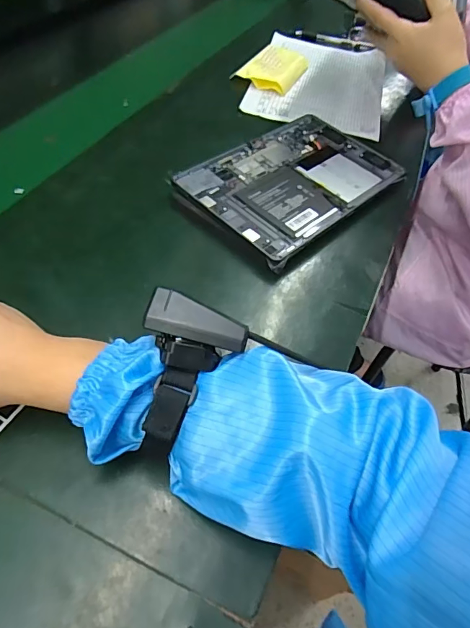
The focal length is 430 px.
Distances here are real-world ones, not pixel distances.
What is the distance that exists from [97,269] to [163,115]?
0.969 ft

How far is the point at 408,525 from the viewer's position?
0.223m

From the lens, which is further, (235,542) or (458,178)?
(458,178)

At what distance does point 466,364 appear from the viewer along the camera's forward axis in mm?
737

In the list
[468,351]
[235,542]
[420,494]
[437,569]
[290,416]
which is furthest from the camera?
[468,351]

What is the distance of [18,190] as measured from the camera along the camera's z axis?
499 mm

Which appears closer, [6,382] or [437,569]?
[437,569]

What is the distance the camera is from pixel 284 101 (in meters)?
0.656

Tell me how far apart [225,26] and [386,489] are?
2.866 feet

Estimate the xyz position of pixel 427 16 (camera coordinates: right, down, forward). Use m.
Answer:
(0.212, -0.328, 0.477)

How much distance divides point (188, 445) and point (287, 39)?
2.585 ft

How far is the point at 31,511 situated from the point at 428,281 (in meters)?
0.603

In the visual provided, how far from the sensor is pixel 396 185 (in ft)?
1.728

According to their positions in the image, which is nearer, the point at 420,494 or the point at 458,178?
the point at 420,494

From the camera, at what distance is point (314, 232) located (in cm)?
46.7

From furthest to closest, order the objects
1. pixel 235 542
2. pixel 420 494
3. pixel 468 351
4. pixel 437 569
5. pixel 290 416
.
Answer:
pixel 468 351
pixel 235 542
pixel 290 416
pixel 420 494
pixel 437 569

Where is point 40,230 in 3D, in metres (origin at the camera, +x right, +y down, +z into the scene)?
(-0.201, -0.086, 0.447)

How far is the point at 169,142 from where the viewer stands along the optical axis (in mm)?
560

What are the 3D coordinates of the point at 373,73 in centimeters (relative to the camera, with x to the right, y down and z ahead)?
(23.6, -41.2, 73.9)

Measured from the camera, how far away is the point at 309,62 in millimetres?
739

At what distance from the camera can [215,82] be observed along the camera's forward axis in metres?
0.671

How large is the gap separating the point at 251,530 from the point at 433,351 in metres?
0.569

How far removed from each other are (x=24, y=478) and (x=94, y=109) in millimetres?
514
